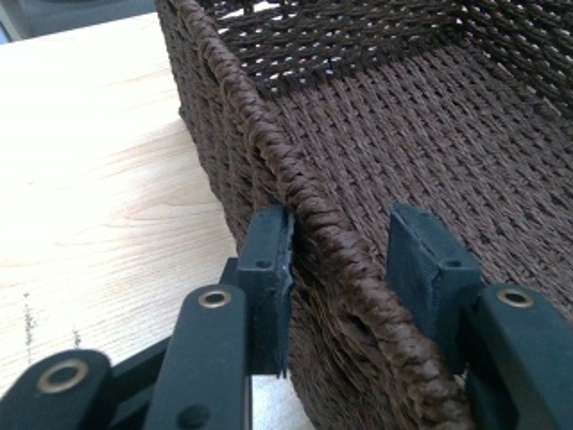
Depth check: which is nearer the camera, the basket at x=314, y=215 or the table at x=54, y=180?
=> the basket
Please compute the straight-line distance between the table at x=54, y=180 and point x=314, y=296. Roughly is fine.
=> 0.22 m
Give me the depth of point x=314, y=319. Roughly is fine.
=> 0.10 m
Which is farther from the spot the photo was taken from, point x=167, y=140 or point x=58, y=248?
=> point x=167, y=140
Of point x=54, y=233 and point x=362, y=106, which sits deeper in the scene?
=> point x=362, y=106
